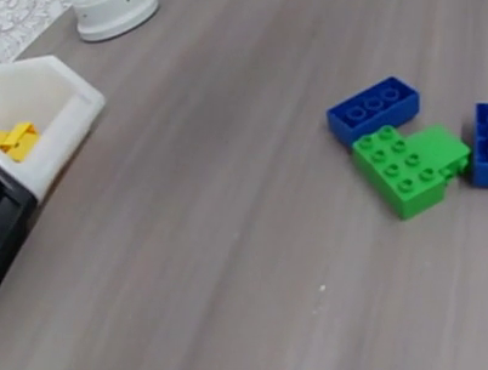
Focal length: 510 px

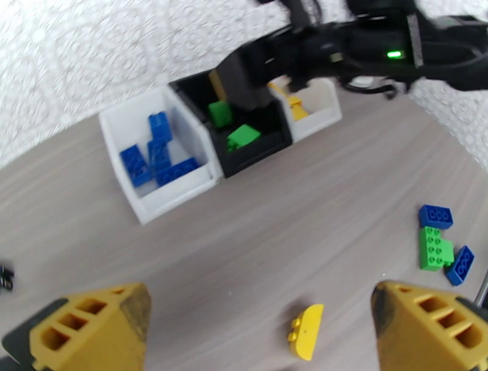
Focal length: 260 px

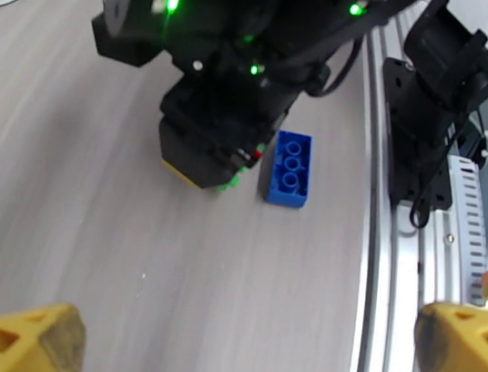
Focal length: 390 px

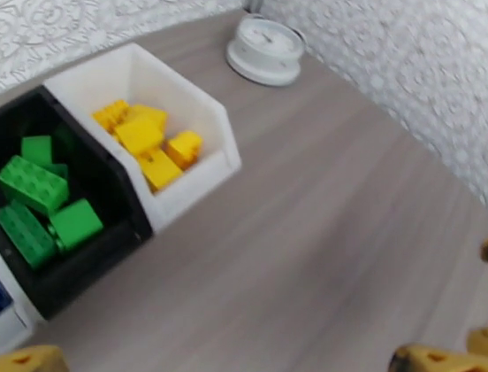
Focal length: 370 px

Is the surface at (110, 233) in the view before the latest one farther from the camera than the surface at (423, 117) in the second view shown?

No

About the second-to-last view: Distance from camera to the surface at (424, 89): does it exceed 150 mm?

Yes

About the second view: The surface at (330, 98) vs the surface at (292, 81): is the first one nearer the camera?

No

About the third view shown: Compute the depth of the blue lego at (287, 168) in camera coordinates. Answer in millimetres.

318 mm

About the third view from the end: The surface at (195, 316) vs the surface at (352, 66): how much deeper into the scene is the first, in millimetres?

46 mm

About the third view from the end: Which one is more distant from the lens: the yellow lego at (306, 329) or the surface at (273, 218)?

The surface at (273, 218)

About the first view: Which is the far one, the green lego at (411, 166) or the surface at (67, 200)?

The surface at (67, 200)

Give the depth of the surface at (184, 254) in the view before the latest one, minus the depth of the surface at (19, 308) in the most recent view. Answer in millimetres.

78 mm

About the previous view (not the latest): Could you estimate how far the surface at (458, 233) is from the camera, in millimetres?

325 mm

